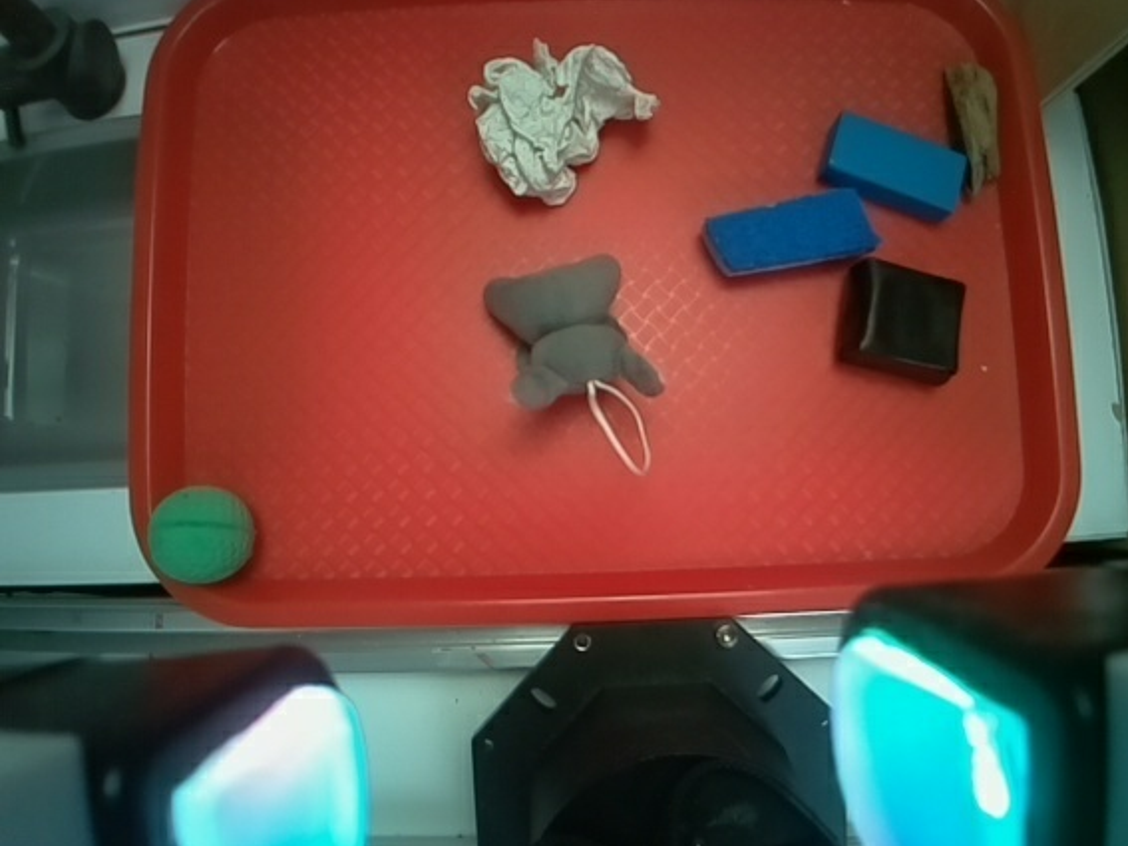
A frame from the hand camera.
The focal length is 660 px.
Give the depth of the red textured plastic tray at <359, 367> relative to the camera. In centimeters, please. approx. 27.6 cm
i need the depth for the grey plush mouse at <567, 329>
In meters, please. approx. 0.253 m
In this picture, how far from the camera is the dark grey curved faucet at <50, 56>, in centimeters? approx. 25.3 cm
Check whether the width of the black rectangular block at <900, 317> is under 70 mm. yes
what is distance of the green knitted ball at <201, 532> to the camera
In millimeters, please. approx. 249 mm
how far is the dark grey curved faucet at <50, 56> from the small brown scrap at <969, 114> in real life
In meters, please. approx. 0.406 m
